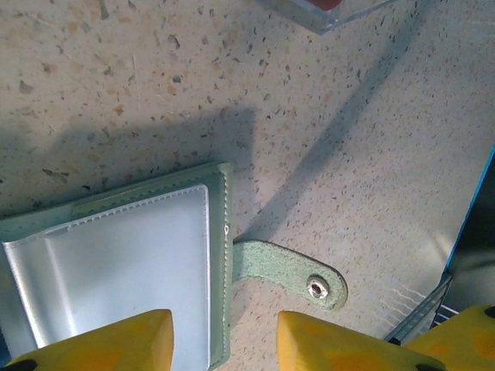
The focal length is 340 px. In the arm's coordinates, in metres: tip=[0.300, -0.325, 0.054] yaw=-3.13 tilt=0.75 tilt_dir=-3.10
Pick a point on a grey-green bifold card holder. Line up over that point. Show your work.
Grey-green bifold card holder: pixel (77, 266)
Spot straight below the gripper: (158, 273)
Gap right in the image ~ -0.025 m
Gap up in the image ~ 0.014 m
Image right, in the arm's axes = (cos(yaw), sin(yaw)) = (cos(-3.13), sin(-3.13)) = (-1.000, -0.012)
Image up, in the arm's axes = (-sin(yaw), cos(yaw)) = (0.012, -1.000)
Move = gap right * image right + gap up * image up = -0.025 * (-1.000, -0.012) + 0.014 * (0.012, -1.000) = (0.025, -0.014) m
Target = tip + move = (0.300, -0.325) + (0.025, -0.014) = (0.325, -0.339) m
Length of the move = sqrt(0.025**2 + (-0.014)**2) = 0.029 m
Lined up before moving (within 0.02 m)? 0.029 >= 0.02, so no
